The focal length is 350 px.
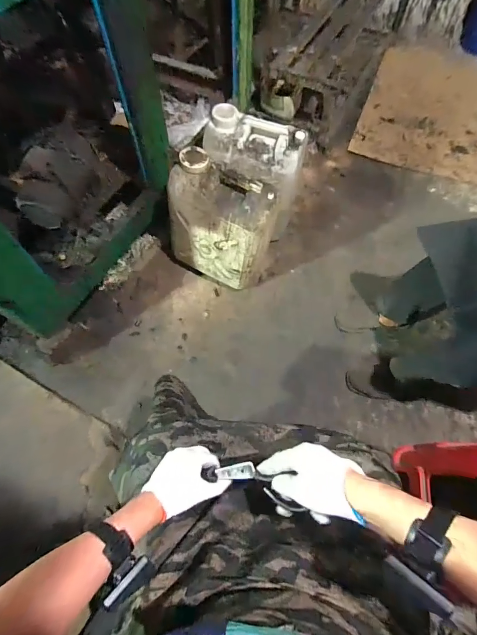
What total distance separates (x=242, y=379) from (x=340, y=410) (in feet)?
1.135

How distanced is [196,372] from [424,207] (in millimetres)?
1275

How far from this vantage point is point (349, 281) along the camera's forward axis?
4.394ft

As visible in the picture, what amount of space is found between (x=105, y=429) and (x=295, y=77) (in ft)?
5.258

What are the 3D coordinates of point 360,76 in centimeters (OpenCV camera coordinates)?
(65.9, -129.8, 186.6)

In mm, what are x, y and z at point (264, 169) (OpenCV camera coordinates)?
(83, -477, 1115)

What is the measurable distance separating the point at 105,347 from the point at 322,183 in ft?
3.878

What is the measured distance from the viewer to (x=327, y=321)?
1.275 meters

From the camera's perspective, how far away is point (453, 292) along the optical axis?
0.908 metres

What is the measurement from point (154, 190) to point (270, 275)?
53.8cm

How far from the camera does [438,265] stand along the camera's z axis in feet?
3.004

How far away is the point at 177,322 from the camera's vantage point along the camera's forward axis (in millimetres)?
1267

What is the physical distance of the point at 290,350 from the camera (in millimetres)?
1241

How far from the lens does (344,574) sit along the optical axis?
487 millimetres

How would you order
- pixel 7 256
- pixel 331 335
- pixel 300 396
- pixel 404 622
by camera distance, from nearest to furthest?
pixel 404 622
pixel 7 256
pixel 300 396
pixel 331 335

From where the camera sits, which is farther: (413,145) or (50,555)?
(413,145)

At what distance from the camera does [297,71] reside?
4.938ft

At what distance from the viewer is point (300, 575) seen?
0.488 metres

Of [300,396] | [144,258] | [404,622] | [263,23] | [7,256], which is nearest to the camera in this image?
[404,622]

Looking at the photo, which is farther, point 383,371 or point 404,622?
point 383,371

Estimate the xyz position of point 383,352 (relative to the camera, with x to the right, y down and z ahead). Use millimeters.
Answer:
(489, 117, 1166)

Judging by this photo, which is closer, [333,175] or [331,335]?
[331,335]

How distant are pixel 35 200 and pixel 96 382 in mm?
618
